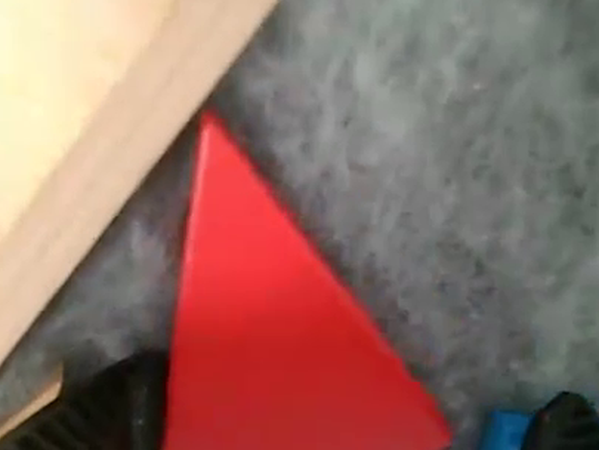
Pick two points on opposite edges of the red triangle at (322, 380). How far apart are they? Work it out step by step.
Physical span ~ 4.5 cm
Endpoints: (170, 361), (433, 395)
Span in pixels = sqrt((433 - 170)**2 + (395 - 361)**2) = 265 px
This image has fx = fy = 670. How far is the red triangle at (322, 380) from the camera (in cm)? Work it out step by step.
Depth = focal length * physical span / span in pixels = 670 * 4.5 / 265 = 11.4 cm
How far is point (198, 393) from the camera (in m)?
0.108
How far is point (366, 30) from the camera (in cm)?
9.5
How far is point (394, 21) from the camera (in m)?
0.094
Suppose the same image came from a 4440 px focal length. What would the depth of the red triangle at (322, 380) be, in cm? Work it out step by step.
Depth = focal length * physical span / span in pixels = 4440 * 4.5 / 265 = 75.4 cm
